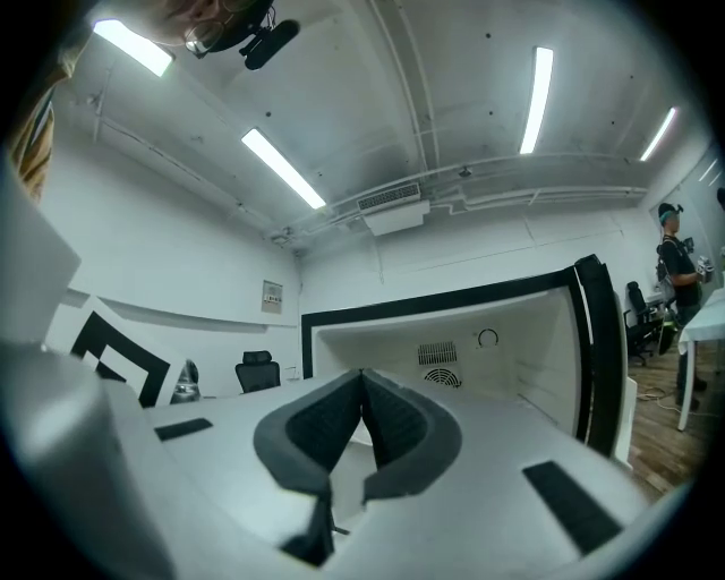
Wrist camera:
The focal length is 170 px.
distance the surface at (466,224) to the surface at (301,218): 2.53 m
farthest of the surface at (394,287) and the surface at (236,163): the surface at (394,287)
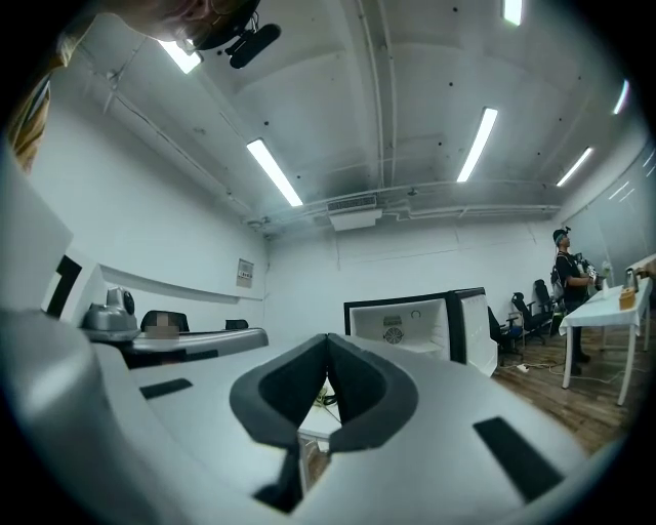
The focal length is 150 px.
distance the surface at (373,293) to the surface at (316,240): 1.63 m
